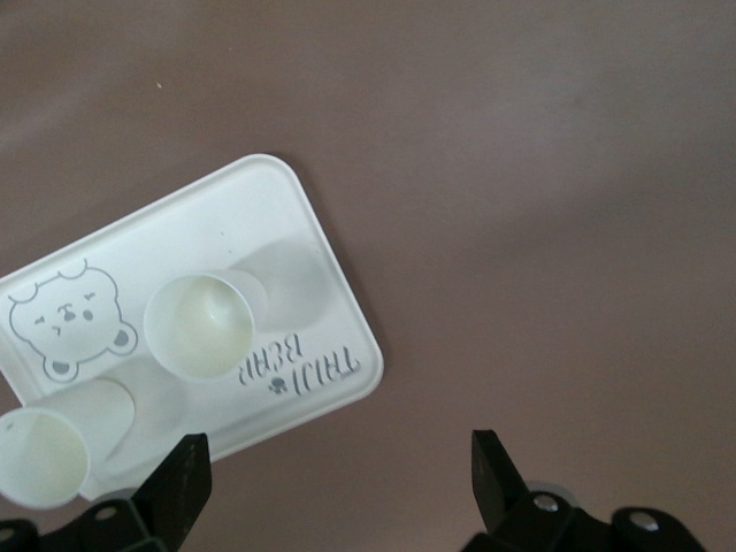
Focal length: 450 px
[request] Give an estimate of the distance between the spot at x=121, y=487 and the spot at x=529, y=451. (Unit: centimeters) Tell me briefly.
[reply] ~37.8 centimeters
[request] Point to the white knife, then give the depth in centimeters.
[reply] The camera can't see the white knife from here.
